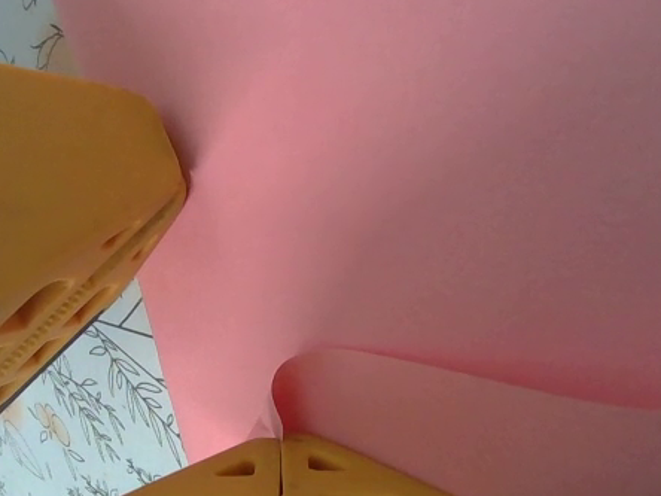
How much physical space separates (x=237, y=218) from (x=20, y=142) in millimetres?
32

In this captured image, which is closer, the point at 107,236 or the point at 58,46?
the point at 107,236

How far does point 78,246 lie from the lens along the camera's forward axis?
64mm

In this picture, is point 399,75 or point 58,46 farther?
point 58,46

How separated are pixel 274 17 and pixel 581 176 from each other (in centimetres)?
4.0

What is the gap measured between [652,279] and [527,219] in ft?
0.039

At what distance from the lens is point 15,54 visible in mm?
115

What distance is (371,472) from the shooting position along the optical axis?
0.257 feet

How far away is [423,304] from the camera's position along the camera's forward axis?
0.230 ft

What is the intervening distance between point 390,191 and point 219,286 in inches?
1.46

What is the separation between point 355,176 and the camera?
7.1cm

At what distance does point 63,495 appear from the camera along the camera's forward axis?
0.169 m

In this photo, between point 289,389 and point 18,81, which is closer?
point 18,81

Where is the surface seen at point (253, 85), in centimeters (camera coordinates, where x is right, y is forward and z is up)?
(-1.0, 7.7, 2.1)

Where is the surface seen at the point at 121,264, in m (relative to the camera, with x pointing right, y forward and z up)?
(-0.032, 0.086, -0.002)

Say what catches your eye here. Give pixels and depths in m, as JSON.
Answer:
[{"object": "paper", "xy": [500, 441], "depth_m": 0.068}]

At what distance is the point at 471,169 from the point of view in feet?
0.203

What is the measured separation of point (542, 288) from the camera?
6.1cm
